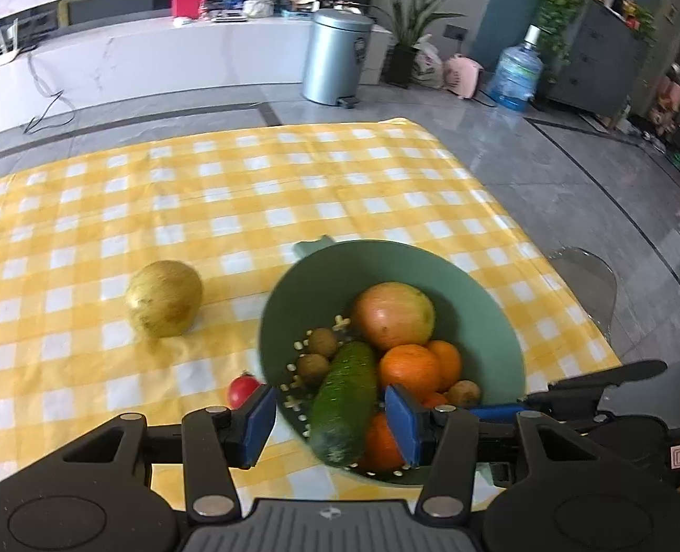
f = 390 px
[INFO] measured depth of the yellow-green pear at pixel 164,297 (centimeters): 27
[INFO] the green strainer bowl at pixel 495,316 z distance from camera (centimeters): 30
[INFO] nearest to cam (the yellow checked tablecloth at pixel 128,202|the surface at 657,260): yellow checked tablecloth at pixel 128,202
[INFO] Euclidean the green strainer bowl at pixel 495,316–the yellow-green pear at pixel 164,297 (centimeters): 26
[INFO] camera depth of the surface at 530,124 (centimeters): 203
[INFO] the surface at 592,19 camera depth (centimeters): 173
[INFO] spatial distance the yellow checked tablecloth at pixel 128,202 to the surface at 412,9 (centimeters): 183
